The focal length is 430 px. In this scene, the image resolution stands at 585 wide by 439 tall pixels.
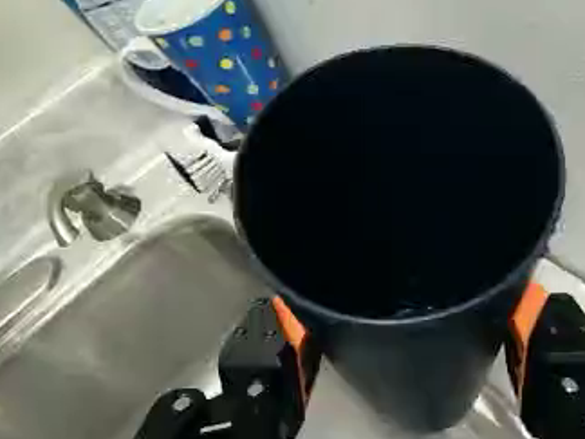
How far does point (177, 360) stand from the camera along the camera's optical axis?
53.8 centimetres

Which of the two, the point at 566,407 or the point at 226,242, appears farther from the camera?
the point at 226,242

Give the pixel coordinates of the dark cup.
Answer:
(419,373)

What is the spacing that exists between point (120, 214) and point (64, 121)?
116 mm

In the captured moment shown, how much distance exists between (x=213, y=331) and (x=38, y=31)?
349mm

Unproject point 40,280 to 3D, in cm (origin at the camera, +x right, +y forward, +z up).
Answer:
(-22.5, 47.7, -5.6)

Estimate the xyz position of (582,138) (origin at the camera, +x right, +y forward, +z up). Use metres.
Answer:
(0.129, 0.167, 0.036)

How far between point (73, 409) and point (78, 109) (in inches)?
11.89

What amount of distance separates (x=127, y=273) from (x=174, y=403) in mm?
357

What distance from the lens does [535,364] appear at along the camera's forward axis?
11.5 centimetres

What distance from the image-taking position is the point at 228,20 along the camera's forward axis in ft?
1.186

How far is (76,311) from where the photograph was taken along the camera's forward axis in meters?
0.466

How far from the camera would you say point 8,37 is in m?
0.465

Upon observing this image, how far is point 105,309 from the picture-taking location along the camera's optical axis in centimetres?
47.7

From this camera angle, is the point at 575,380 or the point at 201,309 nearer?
the point at 575,380

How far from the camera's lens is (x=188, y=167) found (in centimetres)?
41.3

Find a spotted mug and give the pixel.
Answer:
(224,55)

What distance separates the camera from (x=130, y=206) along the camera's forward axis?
0.481m

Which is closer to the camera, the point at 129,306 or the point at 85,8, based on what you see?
the point at 85,8
